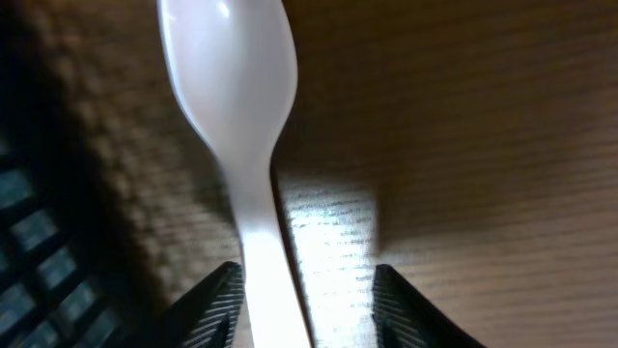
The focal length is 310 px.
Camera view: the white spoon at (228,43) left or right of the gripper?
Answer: Left.
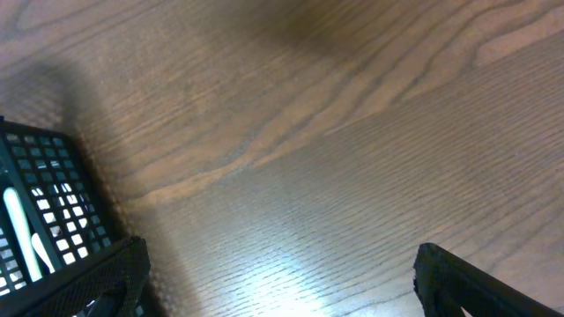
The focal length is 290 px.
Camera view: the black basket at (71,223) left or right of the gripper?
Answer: Left.
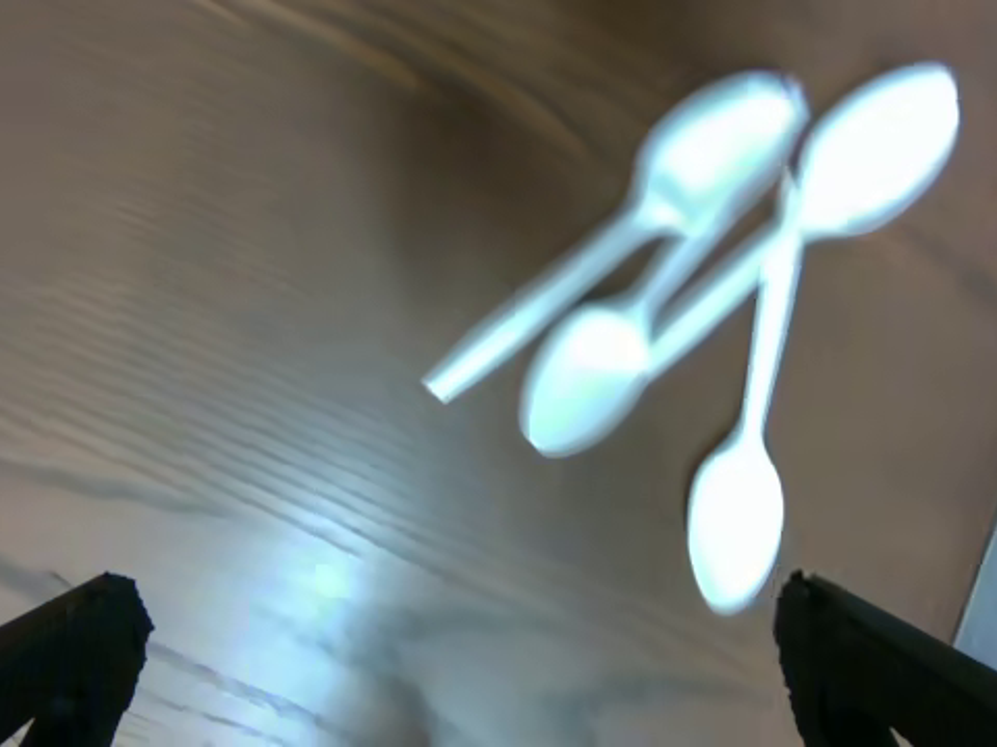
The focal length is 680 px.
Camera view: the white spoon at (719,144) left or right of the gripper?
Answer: Right.
